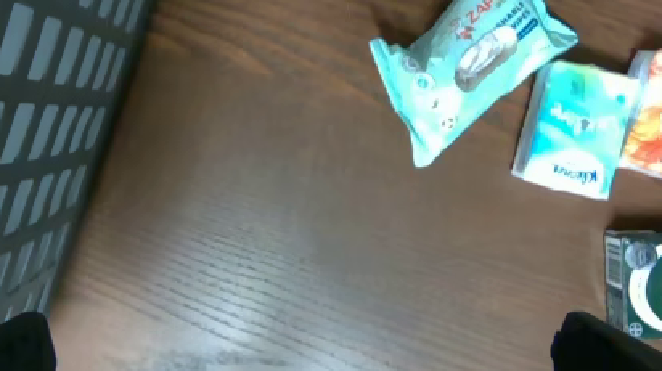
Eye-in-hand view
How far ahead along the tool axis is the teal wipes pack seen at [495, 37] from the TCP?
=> 0.226m.
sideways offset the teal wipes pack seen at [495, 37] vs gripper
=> It comes to 0.113m to the right.
